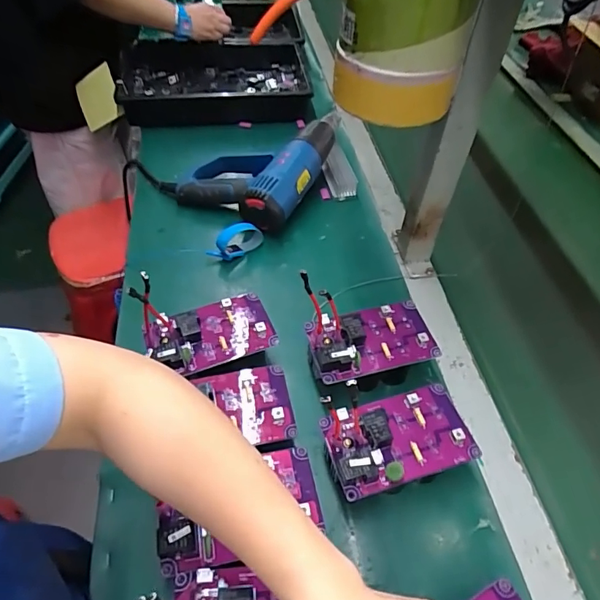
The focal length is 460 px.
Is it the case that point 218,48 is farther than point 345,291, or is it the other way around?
point 218,48

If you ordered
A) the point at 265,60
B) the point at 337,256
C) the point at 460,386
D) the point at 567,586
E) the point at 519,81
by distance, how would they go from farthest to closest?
the point at 519,81 > the point at 265,60 > the point at 337,256 > the point at 460,386 > the point at 567,586

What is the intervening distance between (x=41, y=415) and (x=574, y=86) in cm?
120.7

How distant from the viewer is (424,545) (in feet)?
1.459

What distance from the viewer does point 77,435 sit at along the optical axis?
27.2cm

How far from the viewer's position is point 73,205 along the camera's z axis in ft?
3.650

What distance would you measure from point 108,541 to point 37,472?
0.519 feet

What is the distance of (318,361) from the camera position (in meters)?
0.504

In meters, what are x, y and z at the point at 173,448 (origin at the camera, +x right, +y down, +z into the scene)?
(-0.072, 0.085, 0.264)

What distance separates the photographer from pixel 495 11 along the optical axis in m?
0.424

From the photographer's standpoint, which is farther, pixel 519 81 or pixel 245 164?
pixel 519 81

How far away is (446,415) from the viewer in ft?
1.566

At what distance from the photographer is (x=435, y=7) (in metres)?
0.387

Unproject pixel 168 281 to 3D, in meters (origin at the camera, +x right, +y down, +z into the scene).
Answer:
(-0.193, -0.027, 0.680)

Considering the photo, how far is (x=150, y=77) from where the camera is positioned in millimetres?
934

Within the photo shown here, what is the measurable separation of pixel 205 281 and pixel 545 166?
80.5 centimetres

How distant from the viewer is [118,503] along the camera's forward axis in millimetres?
459

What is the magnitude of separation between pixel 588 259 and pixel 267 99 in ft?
2.267

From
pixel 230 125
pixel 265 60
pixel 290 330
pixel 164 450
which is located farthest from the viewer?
pixel 265 60

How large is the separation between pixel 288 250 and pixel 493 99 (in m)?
0.720

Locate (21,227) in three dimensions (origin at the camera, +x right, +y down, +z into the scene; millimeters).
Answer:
(-910, -235, 1516)

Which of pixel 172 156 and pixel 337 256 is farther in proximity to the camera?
pixel 172 156

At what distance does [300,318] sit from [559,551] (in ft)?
1.233
